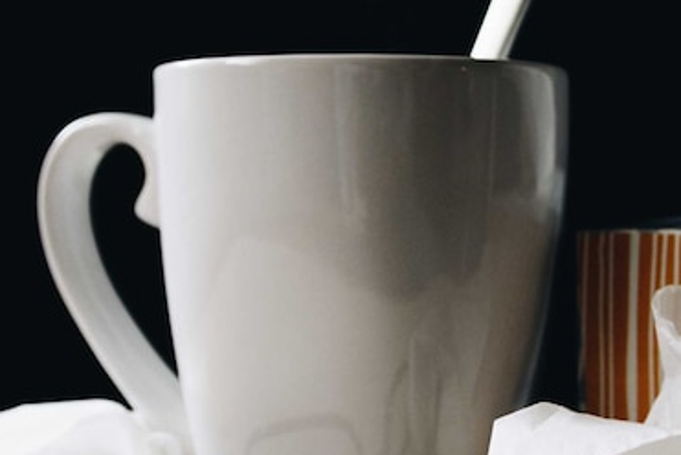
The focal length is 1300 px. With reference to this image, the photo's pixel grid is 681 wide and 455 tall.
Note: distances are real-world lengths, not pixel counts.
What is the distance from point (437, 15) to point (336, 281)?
0.87 ft

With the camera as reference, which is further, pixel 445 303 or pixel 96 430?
pixel 96 430

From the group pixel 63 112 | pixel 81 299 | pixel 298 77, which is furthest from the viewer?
pixel 63 112

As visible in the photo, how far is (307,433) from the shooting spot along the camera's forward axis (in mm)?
511

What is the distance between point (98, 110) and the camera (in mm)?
787

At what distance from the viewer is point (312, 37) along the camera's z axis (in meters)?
0.74

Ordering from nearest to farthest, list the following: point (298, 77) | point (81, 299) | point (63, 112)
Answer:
1. point (298, 77)
2. point (81, 299)
3. point (63, 112)

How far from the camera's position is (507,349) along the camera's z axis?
524 millimetres

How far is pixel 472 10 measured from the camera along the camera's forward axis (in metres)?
0.70

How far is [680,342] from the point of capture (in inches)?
17.9

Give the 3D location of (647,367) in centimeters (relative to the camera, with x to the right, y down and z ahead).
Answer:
(12, 6, 52)

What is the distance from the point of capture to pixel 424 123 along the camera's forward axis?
48 cm

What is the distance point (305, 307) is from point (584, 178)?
271 mm

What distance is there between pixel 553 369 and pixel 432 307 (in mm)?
254

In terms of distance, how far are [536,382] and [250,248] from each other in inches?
5.8

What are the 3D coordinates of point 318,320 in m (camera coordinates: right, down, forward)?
(-0.01, 0.04, 0.50)

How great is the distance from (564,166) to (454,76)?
0.28ft

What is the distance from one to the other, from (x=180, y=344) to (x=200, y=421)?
33 mm

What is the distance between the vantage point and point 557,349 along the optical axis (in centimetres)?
73

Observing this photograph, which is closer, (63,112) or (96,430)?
(96,430)

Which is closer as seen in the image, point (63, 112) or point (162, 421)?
point (162, 421)

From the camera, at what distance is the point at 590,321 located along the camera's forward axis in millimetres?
535

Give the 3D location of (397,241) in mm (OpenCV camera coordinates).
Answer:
(21, 5, 487)
